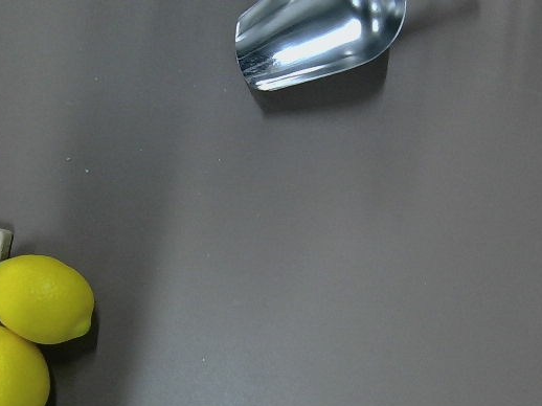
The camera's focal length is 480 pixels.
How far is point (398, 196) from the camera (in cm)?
44.4
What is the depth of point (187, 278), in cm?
43.7
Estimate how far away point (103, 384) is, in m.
0.434
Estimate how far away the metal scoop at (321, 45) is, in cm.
41.1
